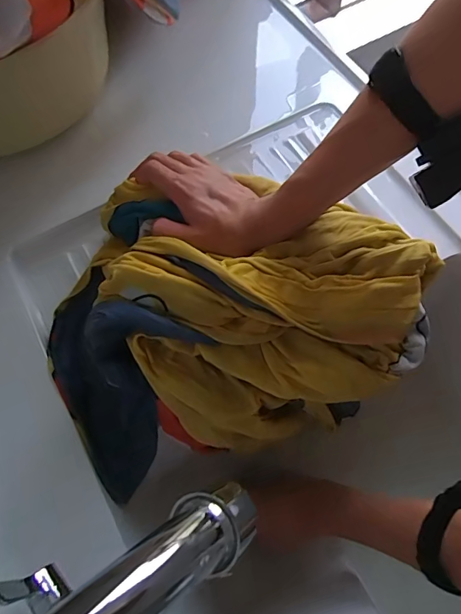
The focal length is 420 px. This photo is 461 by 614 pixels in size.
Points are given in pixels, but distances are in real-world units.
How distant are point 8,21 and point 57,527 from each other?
0.445 m

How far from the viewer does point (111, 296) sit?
0.356 meters

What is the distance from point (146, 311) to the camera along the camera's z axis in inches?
13.39

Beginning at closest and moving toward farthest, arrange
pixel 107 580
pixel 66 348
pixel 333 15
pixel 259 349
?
1. pixel 107 580
2. pixel 259 349
3. pixel 66 348
4. pixel 333 15

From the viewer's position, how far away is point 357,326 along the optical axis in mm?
366

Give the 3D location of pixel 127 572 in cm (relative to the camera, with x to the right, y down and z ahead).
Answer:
(-2.6, 6.6, 10.4)

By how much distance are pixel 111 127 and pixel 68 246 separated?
19.8 cm

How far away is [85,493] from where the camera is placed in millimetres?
405

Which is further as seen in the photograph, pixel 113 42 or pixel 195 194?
pixel 113 42

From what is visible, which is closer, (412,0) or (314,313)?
(314,313)

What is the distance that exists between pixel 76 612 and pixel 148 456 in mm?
316

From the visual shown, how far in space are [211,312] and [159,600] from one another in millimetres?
252

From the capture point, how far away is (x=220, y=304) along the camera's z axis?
34.4cm

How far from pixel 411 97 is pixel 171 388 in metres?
0.282

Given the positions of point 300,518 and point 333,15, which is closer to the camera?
point 300,518

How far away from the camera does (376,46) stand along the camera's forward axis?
111.0 cm

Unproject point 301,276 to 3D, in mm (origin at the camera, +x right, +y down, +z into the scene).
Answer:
(61, -26, 365)

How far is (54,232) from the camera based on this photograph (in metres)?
0.480

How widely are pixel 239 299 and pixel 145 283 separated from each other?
0.252ft

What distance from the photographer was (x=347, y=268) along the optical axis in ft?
1.211

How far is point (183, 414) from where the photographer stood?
0.356m

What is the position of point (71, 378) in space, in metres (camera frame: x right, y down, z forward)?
(-0.155, 0.070, 0.408)

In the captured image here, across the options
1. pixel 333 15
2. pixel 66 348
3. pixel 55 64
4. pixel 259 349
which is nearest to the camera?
pixel 259 349
